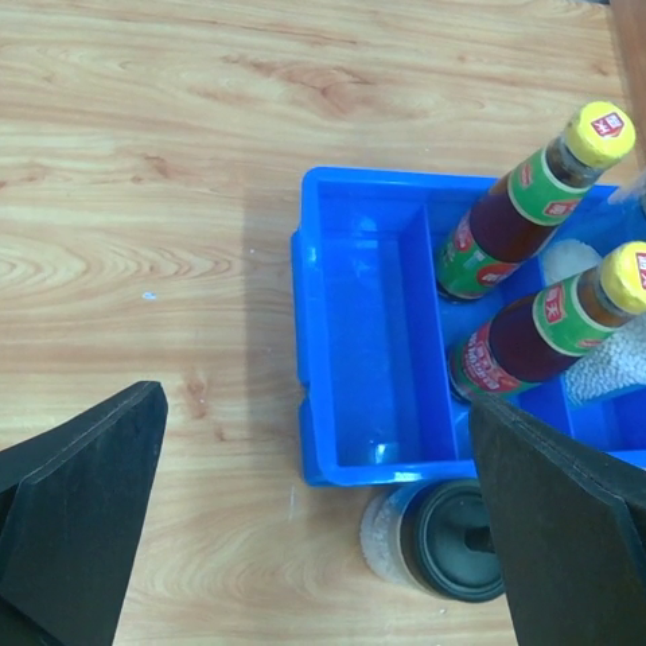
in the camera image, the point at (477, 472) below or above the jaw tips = below
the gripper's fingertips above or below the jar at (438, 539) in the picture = above
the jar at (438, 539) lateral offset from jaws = 6 cm right
